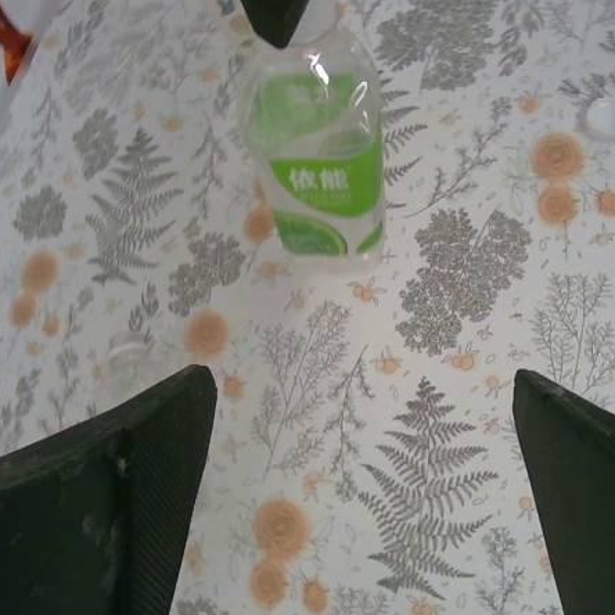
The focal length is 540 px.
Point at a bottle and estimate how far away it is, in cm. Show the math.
Pixel: (310, 114)
Opposite edges: (245, 126), (380, 117)
Size in pixels = sqrt((380 - 245)^2 + (126 - 117)^2) = 135 px
True size: about 5.8 cm
Depth = focal length * true size / size in pixels = 540 * 5.8 / 135 = 23.2 cm
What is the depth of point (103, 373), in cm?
48.8
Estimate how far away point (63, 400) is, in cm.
49.2
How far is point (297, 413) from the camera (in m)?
0.440
